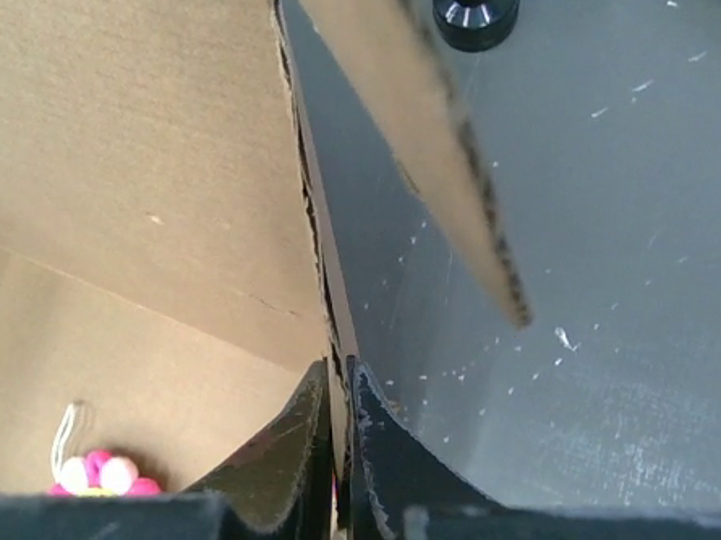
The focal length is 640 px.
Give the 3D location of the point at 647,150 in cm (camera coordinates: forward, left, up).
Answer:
(28.9, -13.0, 5.4)

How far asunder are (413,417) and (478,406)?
3.0 centimetres

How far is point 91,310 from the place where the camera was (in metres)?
0.34

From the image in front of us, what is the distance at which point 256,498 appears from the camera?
0.07 m

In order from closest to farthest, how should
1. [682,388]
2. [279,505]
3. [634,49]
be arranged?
1. [279,505]
2. [682,388]
3. [634,49]

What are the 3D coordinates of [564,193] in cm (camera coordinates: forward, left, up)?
(29.4, -9.4, 3.5)

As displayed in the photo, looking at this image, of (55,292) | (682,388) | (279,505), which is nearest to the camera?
(279,505)

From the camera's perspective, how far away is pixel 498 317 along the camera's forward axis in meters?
0.29

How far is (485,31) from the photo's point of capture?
299 mm

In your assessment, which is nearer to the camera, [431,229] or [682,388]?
[682,388]

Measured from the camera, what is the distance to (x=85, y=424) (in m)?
0.33

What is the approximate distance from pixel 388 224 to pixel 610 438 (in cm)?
13.9

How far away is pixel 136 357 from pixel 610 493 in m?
0.24

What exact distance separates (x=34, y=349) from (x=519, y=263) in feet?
0.85

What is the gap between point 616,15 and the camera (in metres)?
0.30

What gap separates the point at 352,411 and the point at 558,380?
0.19 metres

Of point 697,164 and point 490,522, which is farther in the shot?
point 697,164

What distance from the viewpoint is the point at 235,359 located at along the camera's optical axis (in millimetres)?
314

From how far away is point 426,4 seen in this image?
31.8cm

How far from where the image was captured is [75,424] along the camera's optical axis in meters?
0.33

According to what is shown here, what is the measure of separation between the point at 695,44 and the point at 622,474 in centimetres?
19.6

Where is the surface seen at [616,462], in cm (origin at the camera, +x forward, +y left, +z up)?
(27.0, -11.0, -8.3)
